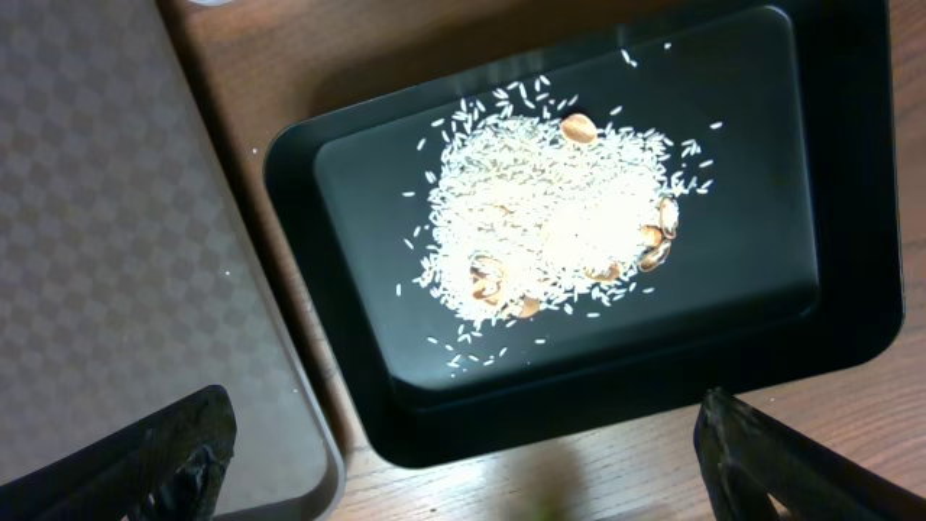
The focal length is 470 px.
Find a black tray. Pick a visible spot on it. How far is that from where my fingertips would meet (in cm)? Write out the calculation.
Where the fingertips would meet: pixel (457, 431), depth: about 9.5 cm
Black tray: pixel (773, 310), depth: about 26.1 cm
Forward = object depth - fingertip depth = 26.1 - 9.5 = 16.6 cm
Right of the fingertips: about 17.7 cm
Down from the fingertips: about -0.6 cm
Total distance = sqrt(forward^2 + right^2 + down^2) = sqrt(16.6^2 + 17.7^2 + (-0.6)^2) = 24.3 cm
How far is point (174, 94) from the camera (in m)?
0.238
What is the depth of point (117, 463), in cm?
6.5
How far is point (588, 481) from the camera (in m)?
0.296
